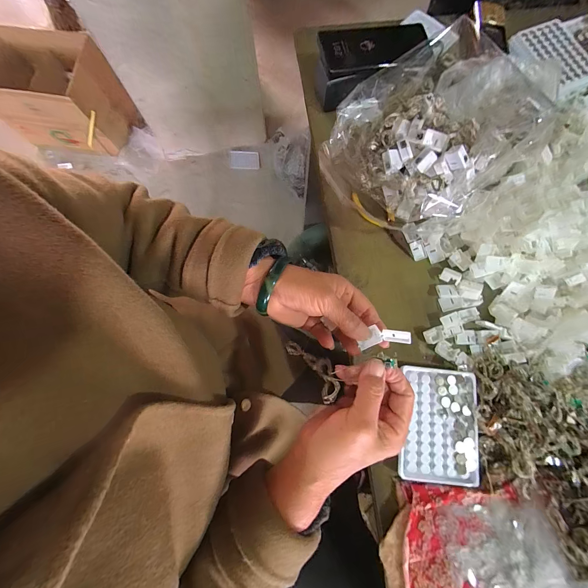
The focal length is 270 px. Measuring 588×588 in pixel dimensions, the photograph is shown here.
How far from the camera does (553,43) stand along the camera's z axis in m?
0.438

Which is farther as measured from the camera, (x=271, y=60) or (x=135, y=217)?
(x=271, y=60)

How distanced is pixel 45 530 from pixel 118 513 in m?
0.063

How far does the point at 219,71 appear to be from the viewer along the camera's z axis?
88.0cm

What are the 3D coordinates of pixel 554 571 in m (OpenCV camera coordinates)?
(0.274, 0.292, 0.285)

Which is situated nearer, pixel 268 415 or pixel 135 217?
pixel 135 217

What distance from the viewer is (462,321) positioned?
37.2 cm

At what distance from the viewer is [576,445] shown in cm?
31.2

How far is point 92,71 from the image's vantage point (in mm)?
1012

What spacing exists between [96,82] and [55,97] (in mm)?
179

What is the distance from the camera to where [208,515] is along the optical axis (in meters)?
0.242

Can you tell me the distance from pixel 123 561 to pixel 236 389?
0.644ft

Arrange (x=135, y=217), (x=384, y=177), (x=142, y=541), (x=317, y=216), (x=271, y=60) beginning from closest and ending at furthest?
(x=142, y=541) → (x=135, y=217) → (x=384, y=177) → (x=317, y=216) → (x=271, y=60)

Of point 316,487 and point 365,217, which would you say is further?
point 365,217

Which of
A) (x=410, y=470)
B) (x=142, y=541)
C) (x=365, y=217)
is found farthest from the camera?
(x=365, y=217)

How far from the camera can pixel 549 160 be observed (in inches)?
14.52

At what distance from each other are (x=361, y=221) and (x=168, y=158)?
3.652 ft

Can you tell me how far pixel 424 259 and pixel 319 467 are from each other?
1.004 feet

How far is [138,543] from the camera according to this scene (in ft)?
0.568

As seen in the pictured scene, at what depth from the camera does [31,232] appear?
16.0 centimetres

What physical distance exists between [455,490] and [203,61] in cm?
116.5

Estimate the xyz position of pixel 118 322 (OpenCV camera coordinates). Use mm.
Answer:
(-124, 20, 197)

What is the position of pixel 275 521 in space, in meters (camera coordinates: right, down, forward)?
(-0.015, 0.188, 0.227)
